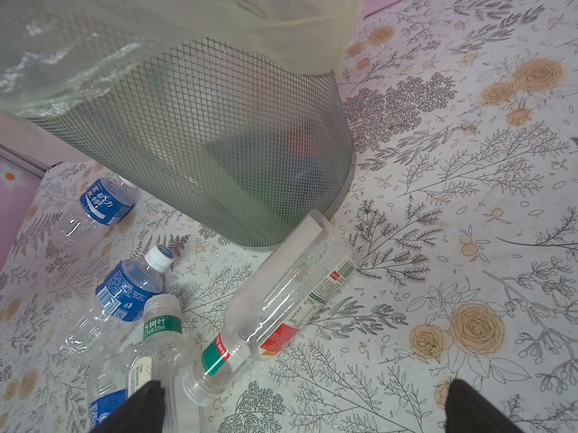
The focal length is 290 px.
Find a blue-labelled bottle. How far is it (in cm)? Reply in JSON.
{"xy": [99, 324], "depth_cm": 35.9}
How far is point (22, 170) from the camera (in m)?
0.743
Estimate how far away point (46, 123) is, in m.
0.167
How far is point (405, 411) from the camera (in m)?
0.238
